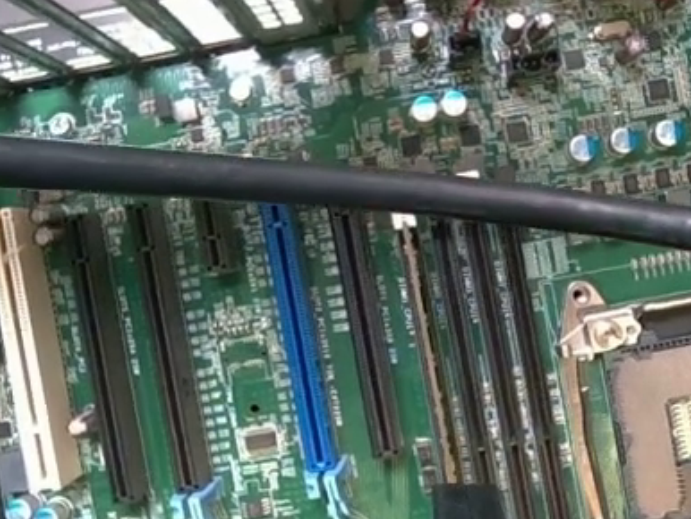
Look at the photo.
<question>What's the depth of the ram at (426, 342) in this frame (centimetres)?</question>
<answer>22.0</answer>
<question>Is pixel (636, 349) less than 9.6 cm out from the lens?</question>
<answer>No.</answer>
<question>So how far away from us is pixel (179, 280) in this picture (centimetres)?</question>
<answer>23.0</answer>
